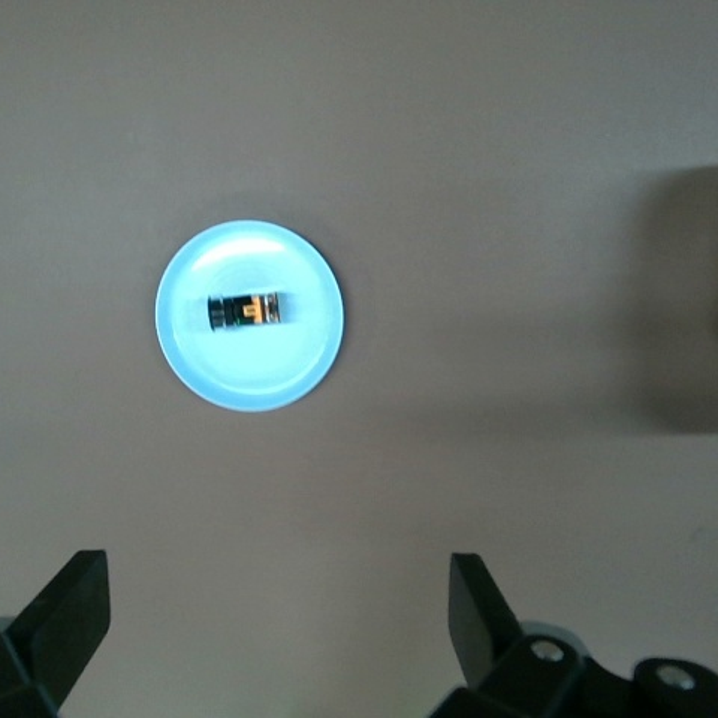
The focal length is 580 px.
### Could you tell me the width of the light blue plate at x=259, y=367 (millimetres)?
about 185 mm

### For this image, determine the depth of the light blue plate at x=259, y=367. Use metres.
about 0.586 m

